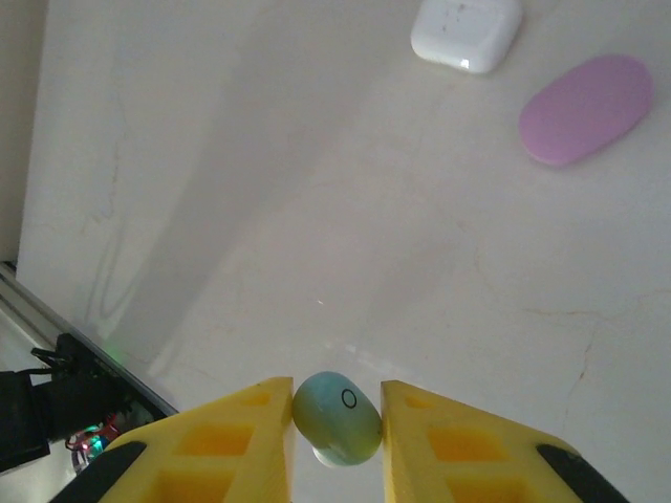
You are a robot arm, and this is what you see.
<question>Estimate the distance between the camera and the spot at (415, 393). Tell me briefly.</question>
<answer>The spot at (415, 393) sits 3.2 inches from the camera.</answer>
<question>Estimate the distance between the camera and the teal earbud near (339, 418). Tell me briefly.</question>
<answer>The teal earbud near (339, 418) sits 3.2 inches from the camera.</answer>
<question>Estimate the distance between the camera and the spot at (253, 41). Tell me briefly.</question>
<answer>The spot at (253, 41) sits 13.3 inches from the camera.</answer>
